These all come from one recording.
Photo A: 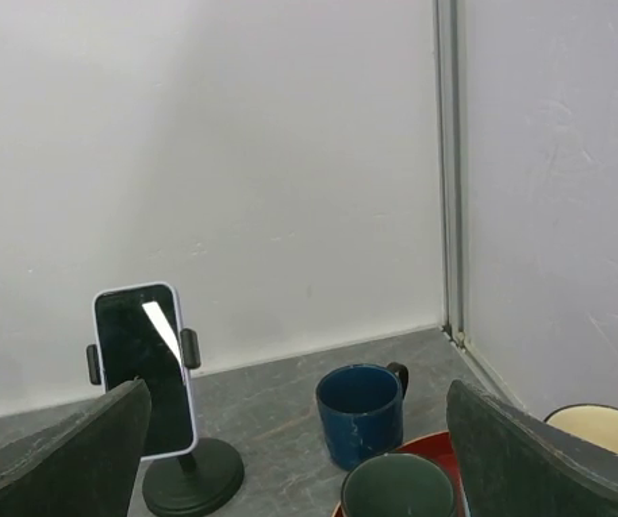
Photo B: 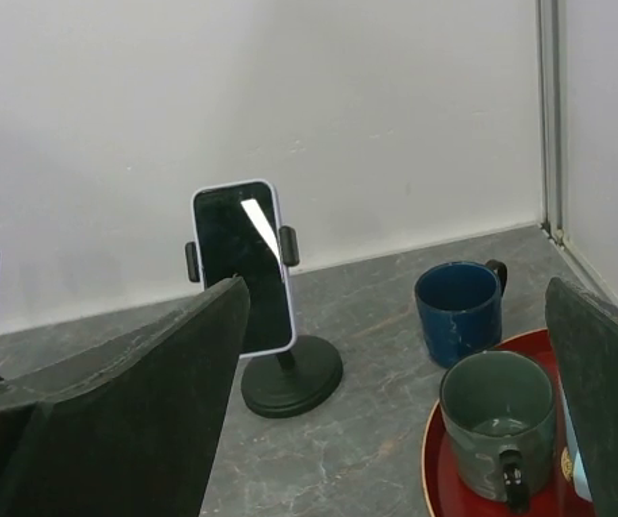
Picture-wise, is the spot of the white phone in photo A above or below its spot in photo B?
below
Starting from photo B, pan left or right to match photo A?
right
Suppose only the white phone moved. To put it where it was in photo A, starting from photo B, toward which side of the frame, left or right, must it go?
left
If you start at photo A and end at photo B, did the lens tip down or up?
down
